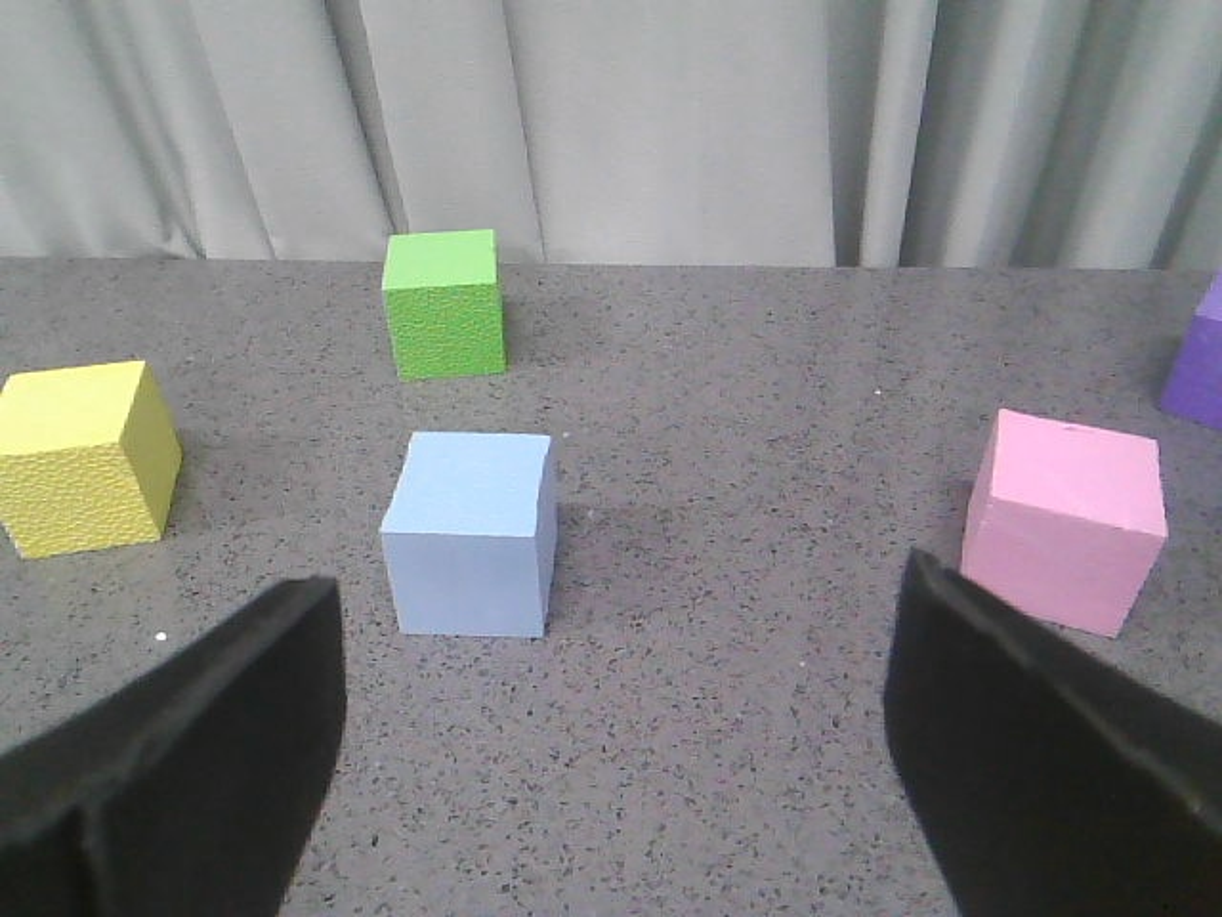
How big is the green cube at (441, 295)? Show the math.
Actual size ≈ 8.1 cm
Opposite edges: (437, 233), (447, 374)
Size in pixels = sqrt((447 - 437)^2 + (374 - 233)^2) = 141 px
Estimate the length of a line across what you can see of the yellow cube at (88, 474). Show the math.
Actual size ≈ 8.4 cm
Opposite edges: (77, 367), (97, 547)
Size in pixels = sqrt((97 - 77)^2 + (547 - 367)^2) = 181 px
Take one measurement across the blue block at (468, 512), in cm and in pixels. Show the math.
Actual size ≈ 8.3 cm
Opposite edges: (468, 434), (468, 635)
Size in pixels = 635 - 434 = 201 px
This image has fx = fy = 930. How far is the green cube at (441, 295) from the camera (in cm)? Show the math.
Distance from the camera = focal length * actual size / size in pixels = 930 * 8.1 / 141 = 53.4 cm
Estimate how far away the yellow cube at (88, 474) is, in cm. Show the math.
Distance from the camera = focal length * actual size / size in pixels = 930 * 8.4 / 181 = 43.2 cm
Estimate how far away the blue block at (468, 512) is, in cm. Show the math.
Distance from the camera = focal length * actual size / size in pixels = 930 * 8.3 / 201 = 38.4 cm
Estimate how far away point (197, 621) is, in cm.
39.9
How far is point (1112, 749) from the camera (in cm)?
7.2
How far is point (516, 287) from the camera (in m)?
0.617
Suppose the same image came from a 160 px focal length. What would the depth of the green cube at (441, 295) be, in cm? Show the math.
Distance from the camera = focal length * actual size / size in pixels = 160 * 8.1 / 141 = 9.2 cm
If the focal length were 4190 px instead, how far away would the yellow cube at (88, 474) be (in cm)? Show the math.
Distance from the camera = focal length * actual size / size in pixels = 4190 * 8.4 / 181 = 194.5 cm
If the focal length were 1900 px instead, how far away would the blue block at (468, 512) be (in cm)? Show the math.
Distance from the camera = focal length * actual size / size in pixels = 1900 * 8.3 / 201 = 78.5 cm
